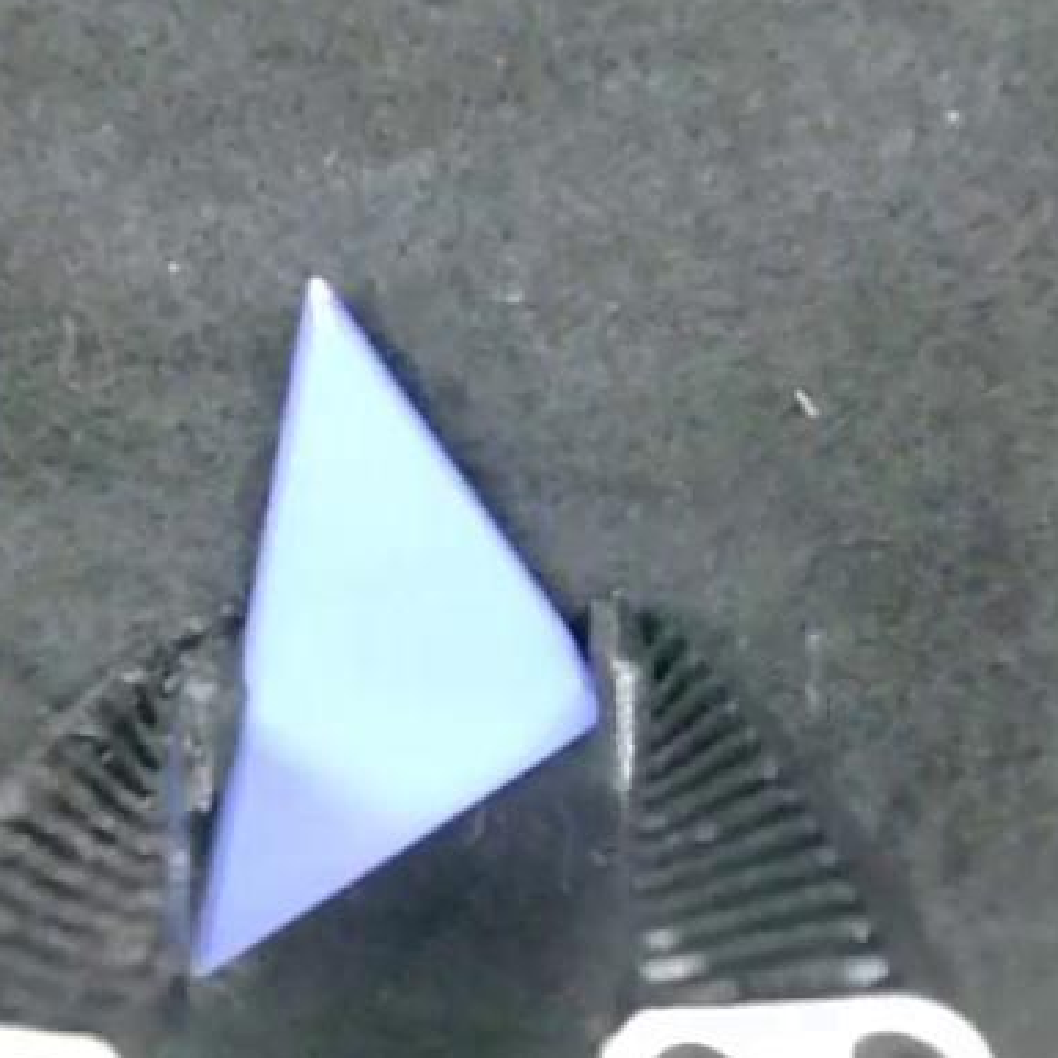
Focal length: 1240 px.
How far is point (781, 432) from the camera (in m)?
0.122
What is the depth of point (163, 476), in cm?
11.5
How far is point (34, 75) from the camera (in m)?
0.106
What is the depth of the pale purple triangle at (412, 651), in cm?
11.3
